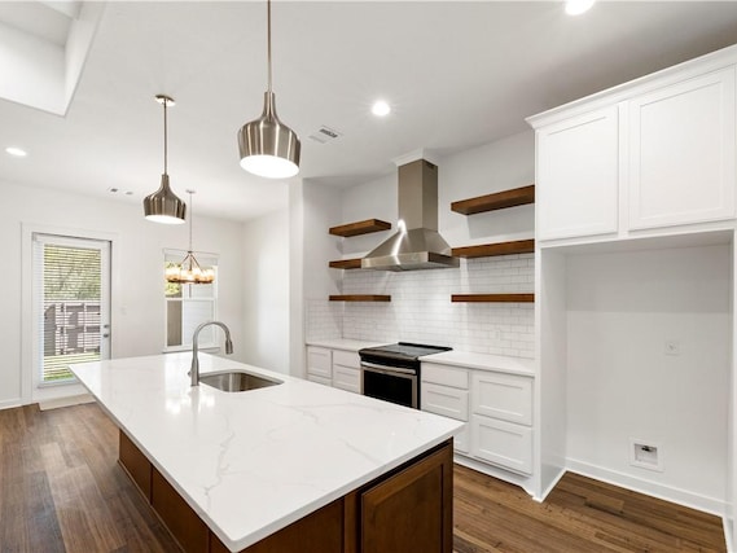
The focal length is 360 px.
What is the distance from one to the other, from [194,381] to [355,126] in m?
2.25

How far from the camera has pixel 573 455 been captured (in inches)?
107

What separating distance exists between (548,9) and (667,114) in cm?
86

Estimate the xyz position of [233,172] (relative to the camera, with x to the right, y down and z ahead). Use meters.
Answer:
(-1.51, -1.17, 4.12)

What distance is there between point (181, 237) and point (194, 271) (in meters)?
1.06

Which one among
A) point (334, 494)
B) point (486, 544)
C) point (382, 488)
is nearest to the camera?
point (334, 494)

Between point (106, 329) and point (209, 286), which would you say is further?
point (209, 286)

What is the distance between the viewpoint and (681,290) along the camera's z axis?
226 cm

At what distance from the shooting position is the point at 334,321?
4567 millimetres

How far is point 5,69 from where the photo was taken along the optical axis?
2.62 metres

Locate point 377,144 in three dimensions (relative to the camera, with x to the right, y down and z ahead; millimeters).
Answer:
(93, -1236, 3338)

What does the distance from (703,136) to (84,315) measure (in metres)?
6.61

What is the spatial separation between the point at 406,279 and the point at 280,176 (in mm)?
2526

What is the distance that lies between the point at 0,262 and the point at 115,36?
4013mm

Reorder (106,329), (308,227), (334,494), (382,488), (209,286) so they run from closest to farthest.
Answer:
(334,494), (382,488), (308,227), (106,329), (209,286)

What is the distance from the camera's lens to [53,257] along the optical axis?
4.88 m

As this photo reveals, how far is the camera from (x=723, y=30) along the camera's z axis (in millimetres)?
1778

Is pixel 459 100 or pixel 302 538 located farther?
pixel 459 100

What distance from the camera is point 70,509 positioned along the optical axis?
7.88ft

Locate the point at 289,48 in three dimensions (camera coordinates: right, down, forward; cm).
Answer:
(-44, -130, 205)

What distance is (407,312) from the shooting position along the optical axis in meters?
3.92

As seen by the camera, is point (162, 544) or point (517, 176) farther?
point (517, 176)

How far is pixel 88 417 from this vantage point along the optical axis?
419cm
